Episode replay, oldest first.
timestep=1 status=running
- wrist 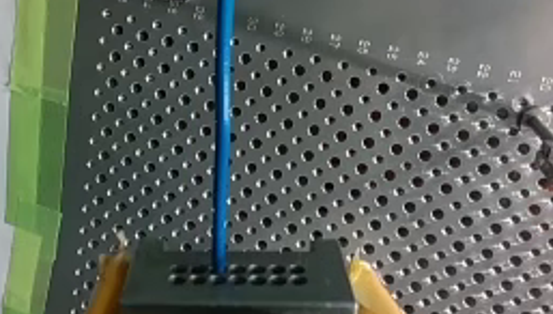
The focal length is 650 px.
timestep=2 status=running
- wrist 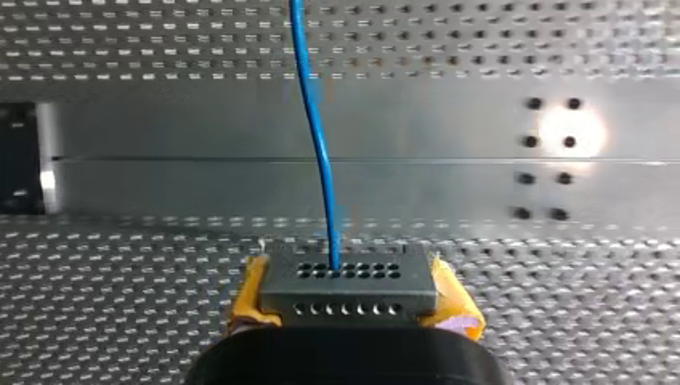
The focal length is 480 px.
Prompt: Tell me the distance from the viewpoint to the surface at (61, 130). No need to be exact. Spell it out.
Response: Four hundred twenty-three millimetres.

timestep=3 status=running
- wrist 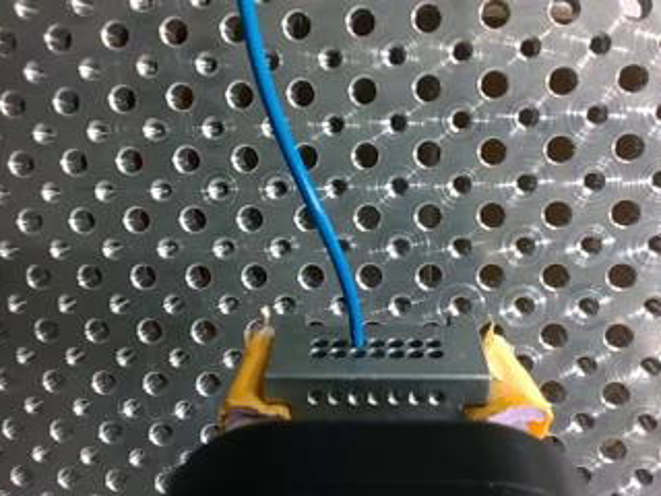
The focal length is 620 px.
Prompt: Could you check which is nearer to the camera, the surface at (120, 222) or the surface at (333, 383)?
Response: The surface at (333, 383).

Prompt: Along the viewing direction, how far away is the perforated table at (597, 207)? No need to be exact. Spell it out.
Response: One hundred ninety millimetres.

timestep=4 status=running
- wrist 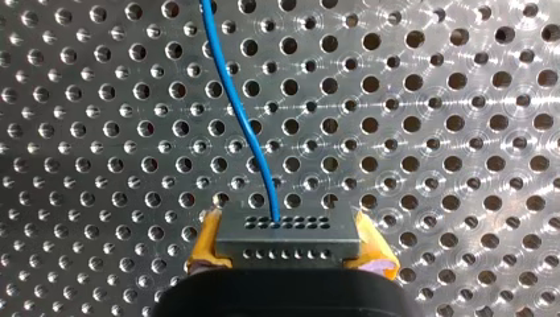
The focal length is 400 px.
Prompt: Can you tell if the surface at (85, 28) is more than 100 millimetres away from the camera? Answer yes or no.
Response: Yes.

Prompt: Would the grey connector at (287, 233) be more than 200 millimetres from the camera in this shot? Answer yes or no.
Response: No.

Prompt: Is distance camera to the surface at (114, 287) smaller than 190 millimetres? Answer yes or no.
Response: No.

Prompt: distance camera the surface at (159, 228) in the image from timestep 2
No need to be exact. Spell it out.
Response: Four hundred thirty-four millimetres.

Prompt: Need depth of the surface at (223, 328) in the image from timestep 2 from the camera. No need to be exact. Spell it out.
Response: Four hundred fifty millimetres.

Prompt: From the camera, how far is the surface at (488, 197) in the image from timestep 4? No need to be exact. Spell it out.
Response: Two hundred millimetres.

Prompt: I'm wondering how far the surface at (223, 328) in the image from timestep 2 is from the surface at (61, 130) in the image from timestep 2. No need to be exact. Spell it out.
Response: Two hundred twenty-five millimetres.

